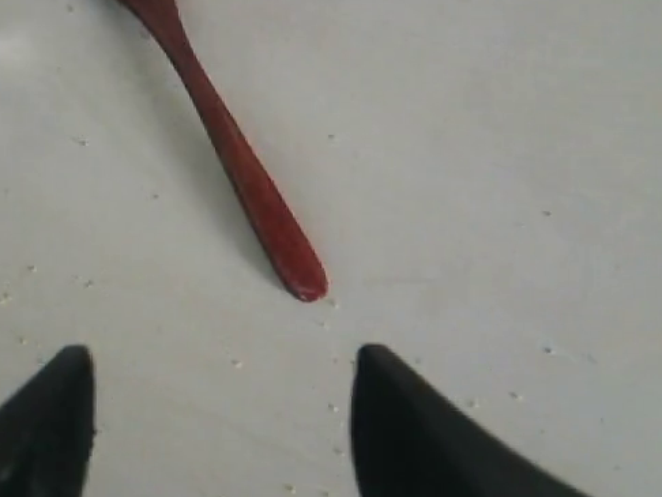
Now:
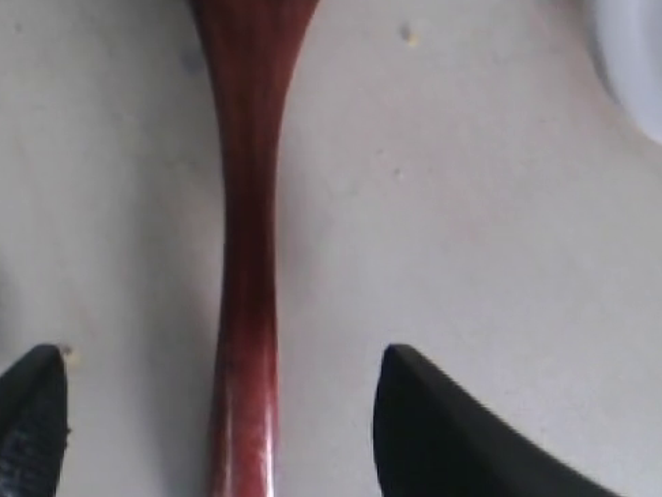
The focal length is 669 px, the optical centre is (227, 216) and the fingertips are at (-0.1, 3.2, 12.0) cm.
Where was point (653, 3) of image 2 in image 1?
out of view
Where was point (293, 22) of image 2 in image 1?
out of view
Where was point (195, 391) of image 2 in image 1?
[223, 183]
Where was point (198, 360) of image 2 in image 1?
[211, 162]
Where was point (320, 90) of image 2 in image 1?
[204, 14]
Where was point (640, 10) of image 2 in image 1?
out of view
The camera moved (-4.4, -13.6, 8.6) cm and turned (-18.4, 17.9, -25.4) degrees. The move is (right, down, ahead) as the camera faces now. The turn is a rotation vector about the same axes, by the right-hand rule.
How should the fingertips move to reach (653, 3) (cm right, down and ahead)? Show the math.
In image 1: out of view, so can't triangulate
Estimated depth: about 11.0 cm
Right of the camera = (x - centre x) * depth / focal length = (653 - 227) * 11.0 / 669 = 7.0 cm
Down from the camera = (y - centre y) * depth / focal length = (3 - 216) * 11.0 / 669 = -3.5 cm
From the fingertips = (right, down, depth) - fingertips = (7.0, -3.5, 11.0) - (-0.1, 3.2, 12.0) = (7.1, -6.7, -1.0) cm
Would closing now pinch that exact spot? no
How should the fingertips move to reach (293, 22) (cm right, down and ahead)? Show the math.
In image 1: out of view, so can't triangulate
Estimated depth: about 10.9 cm
Right of the camera = (x - centre x) * depth / focal length = (293 - 227) * 10.9 / 669 = 1.1 cm
Down from the camera = (y - centre y) * depth / focal length = (22 - 216) * 10.9 / 669 = -3.2 cm
From the fingertips = (right, down, depth) - fingertips = (1.1, -3.2, 10.9) - (-0.1, 3.2, 12.0) = (1.2, -6.4, -1.1) cm
Would closing now pinch that exact spot? no
